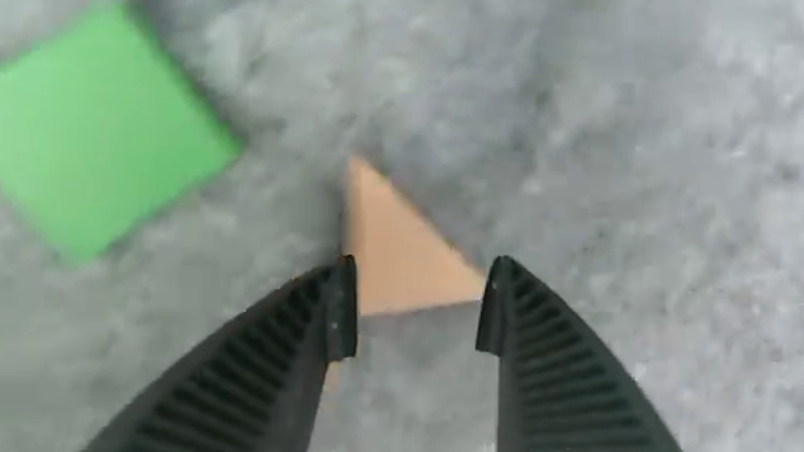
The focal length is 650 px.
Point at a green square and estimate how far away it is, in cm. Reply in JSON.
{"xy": [85, 126], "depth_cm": 11.6}
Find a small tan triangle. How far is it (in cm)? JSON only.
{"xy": [392, 246], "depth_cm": 13.9}
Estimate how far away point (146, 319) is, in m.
0.136
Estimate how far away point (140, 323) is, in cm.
13.6
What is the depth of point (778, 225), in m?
0.181
